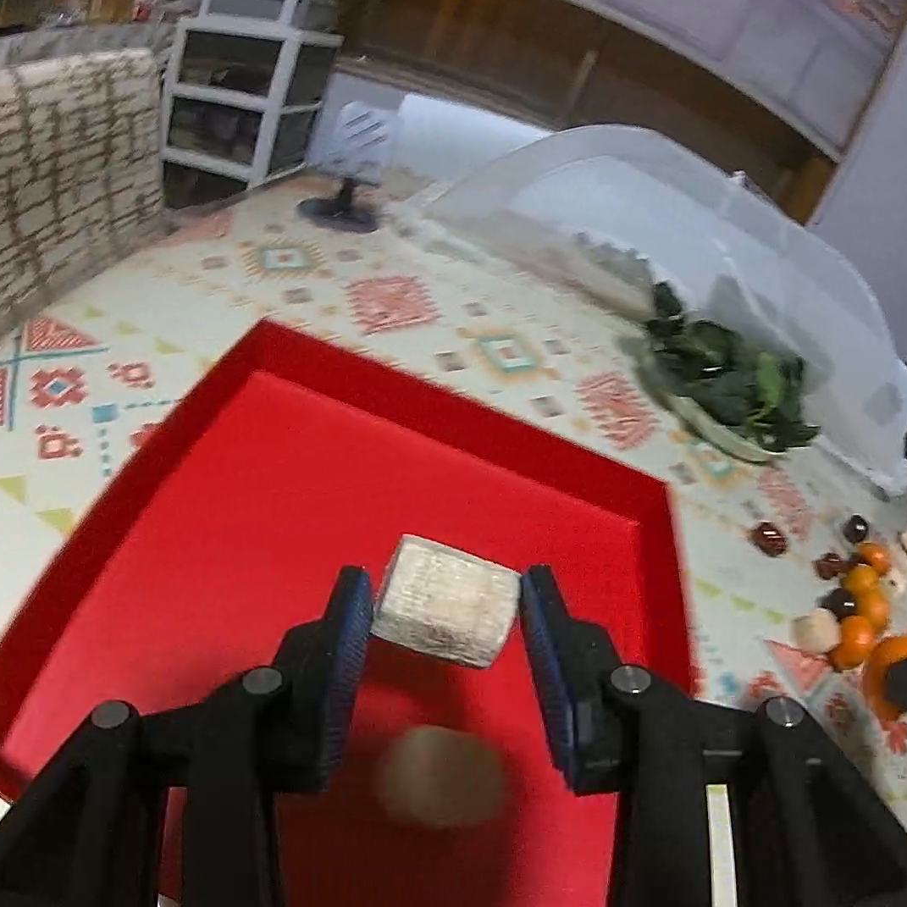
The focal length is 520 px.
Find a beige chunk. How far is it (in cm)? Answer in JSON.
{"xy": [448, 602], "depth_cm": 11.1}
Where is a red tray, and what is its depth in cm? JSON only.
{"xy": [306, 453], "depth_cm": 23.5}
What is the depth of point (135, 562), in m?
0.166
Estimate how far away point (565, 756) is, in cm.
6.9
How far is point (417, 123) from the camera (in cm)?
81.2
